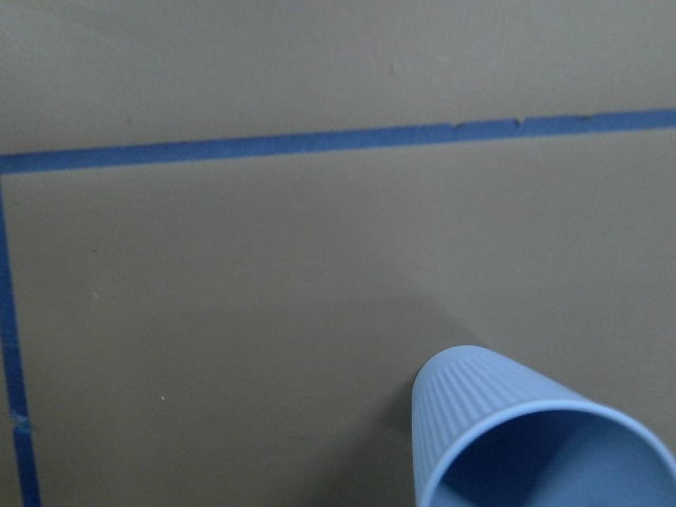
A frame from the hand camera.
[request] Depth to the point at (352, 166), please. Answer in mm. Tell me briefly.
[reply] The depth of the point at (352, 166) is 236mm.
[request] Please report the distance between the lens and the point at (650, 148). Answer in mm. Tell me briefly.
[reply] The distance from the camera to the point at (650, 148) is 234mm.
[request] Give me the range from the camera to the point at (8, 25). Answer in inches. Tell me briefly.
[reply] From the viewpoint of this photo, the point at (8, 25) is 9.0in away.
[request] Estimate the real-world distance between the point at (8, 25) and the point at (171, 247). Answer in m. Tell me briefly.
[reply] The distance from the point at (8, 25) to the point at (171, 247) is 0.128m.
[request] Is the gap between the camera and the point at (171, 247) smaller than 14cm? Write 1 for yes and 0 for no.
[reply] 0
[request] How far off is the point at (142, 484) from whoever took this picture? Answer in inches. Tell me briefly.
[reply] The point at (142, 484) sits 9.9in from the camera.
